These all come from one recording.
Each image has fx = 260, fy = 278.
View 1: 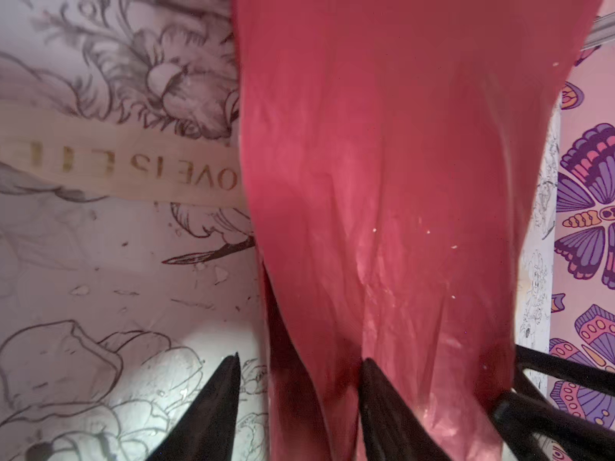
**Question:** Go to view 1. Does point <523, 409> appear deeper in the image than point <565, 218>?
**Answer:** No.

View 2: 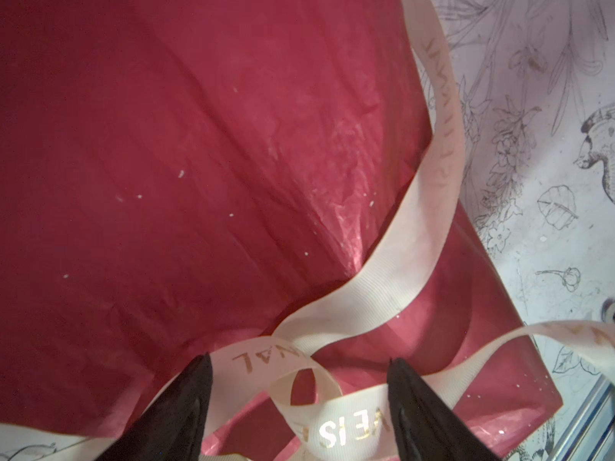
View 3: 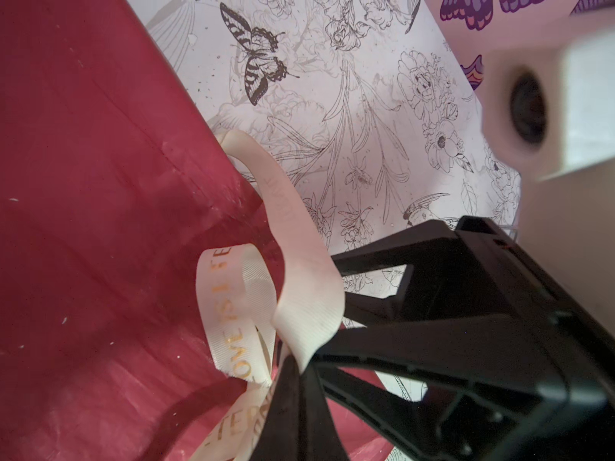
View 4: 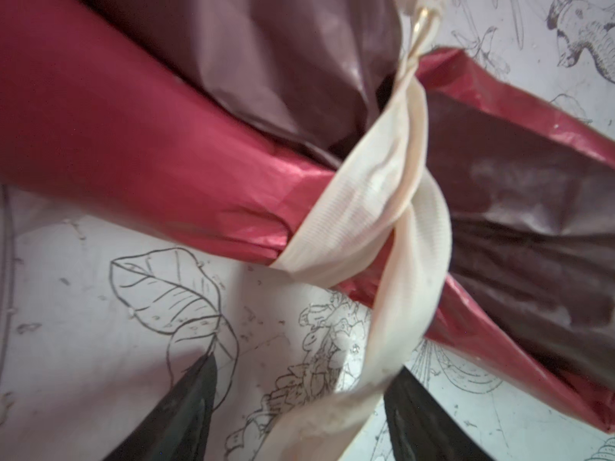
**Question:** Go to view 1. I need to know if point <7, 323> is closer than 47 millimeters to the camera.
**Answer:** No.

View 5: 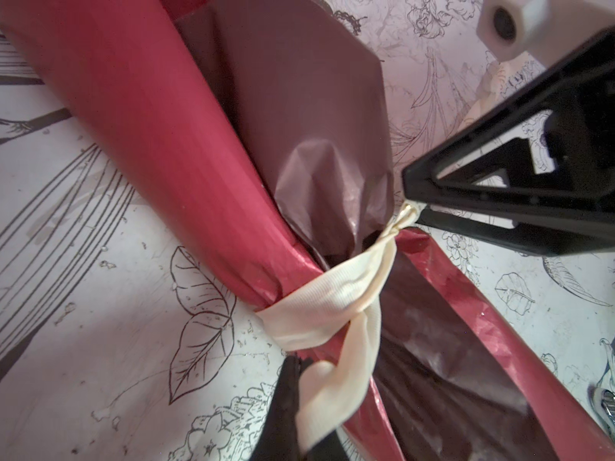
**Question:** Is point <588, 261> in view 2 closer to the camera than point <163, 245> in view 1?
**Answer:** No.

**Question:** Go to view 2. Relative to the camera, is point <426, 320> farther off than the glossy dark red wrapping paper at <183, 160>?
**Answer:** Yes.

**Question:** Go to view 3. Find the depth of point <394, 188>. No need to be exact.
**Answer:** Approximately 313 millimeters.

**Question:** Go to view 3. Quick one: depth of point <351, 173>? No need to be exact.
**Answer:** Approximately 279 millimeters.

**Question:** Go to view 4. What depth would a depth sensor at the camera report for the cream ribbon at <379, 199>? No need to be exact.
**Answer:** Approximately 70 millimeters.

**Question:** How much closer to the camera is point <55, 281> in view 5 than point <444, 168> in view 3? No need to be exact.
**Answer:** 269 millimeters.

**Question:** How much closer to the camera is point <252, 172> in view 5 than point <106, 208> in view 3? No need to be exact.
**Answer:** 32 millimeters.

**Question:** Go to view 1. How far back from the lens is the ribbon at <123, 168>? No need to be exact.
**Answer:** Approximately 91 millimeters.

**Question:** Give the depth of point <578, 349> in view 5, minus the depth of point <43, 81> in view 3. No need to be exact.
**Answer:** 134 millimeters.

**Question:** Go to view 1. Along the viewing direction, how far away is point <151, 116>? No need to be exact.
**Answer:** Approximately 95 millimeters.

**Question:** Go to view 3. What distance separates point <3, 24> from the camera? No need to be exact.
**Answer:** Approximately 106 millimeters.

